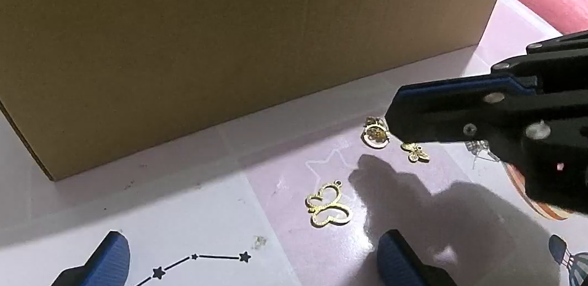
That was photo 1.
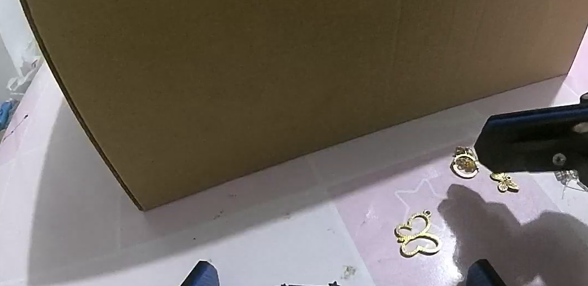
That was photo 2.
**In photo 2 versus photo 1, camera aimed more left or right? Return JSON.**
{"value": "left"}

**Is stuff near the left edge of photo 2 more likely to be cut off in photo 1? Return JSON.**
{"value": "yes"}

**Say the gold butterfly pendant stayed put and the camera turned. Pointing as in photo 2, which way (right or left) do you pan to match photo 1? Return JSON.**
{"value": "right"}

